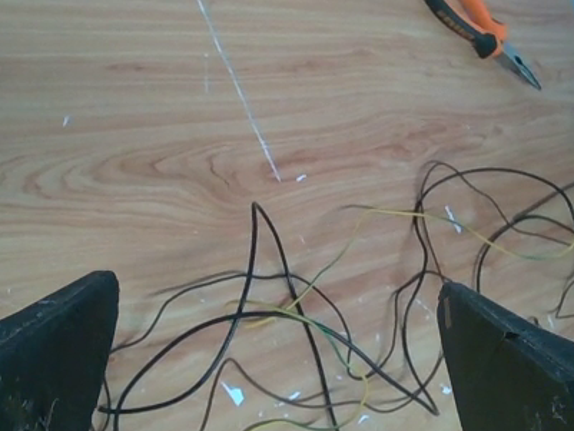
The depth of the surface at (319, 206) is 41.2 centimetres.
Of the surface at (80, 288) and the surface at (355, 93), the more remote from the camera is the surface at (355, 93).
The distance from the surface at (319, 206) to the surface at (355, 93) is 11.5 centimetres.
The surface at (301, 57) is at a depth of 44.4 centimetres.
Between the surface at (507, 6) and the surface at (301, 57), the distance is 33.5 centimetres.
